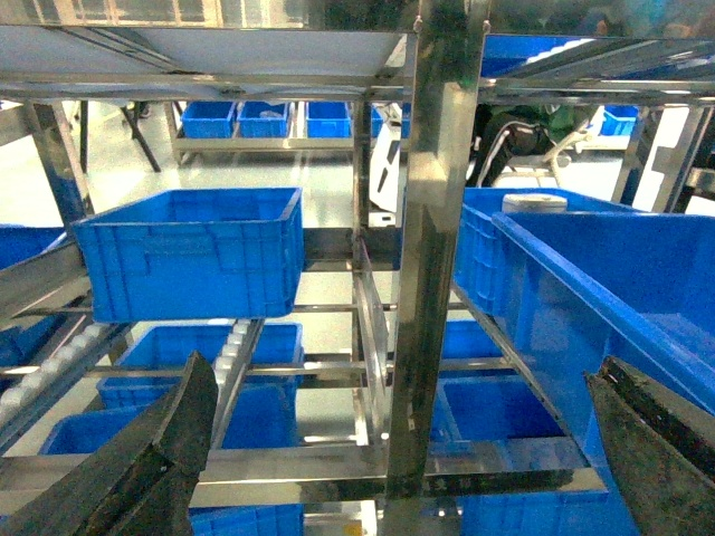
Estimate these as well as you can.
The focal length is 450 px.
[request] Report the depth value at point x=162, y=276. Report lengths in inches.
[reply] About 27.4 in
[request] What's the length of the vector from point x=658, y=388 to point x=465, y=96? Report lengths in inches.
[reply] About 8.5 in
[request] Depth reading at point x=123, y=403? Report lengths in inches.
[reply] About 37.9 in
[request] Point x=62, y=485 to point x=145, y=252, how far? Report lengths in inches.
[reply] About 26.7 in
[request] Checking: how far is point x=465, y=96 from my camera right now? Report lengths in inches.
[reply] About 10.4 in
